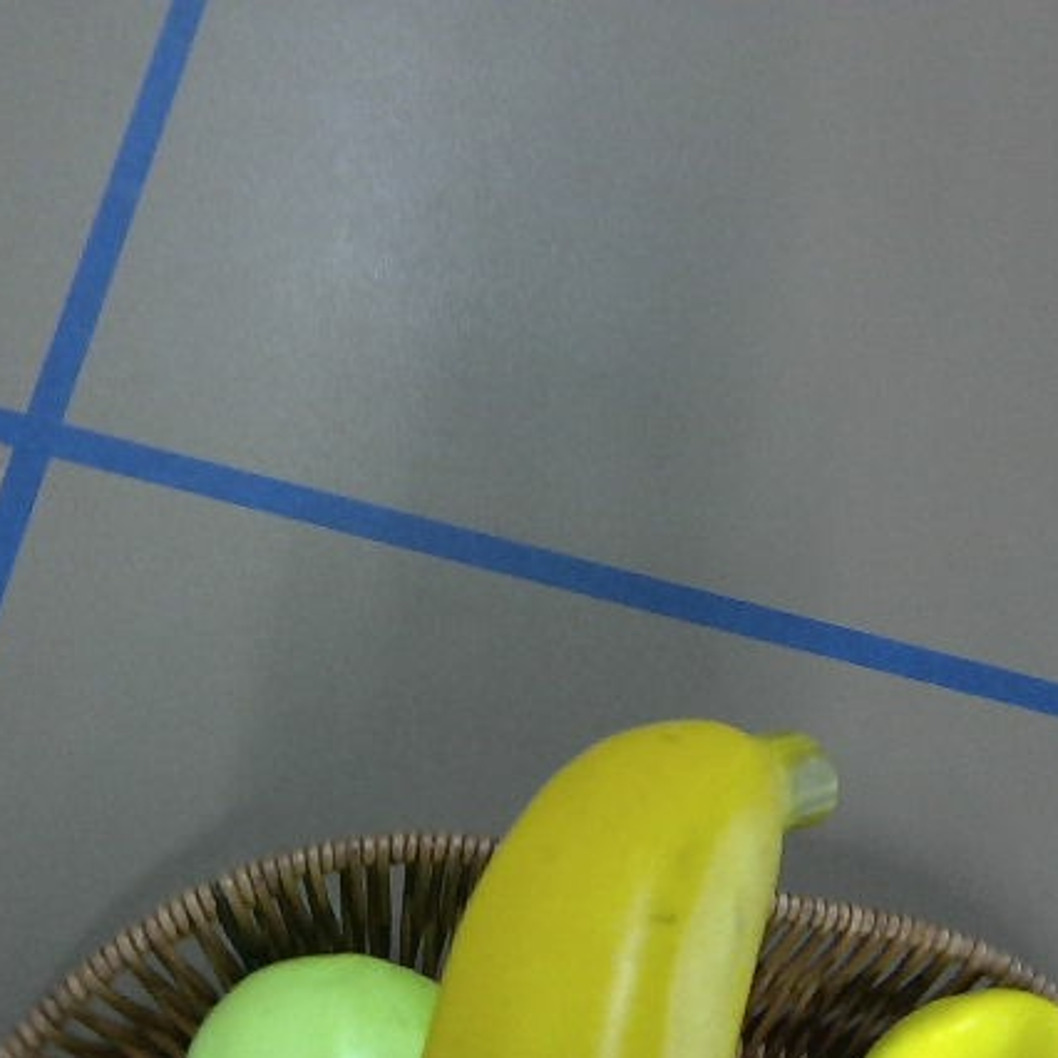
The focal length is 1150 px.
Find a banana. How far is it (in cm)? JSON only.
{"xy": [582, 1049], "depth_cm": 13.6}
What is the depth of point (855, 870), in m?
0.312
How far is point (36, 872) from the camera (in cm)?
28.3
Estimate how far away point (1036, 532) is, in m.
0.343
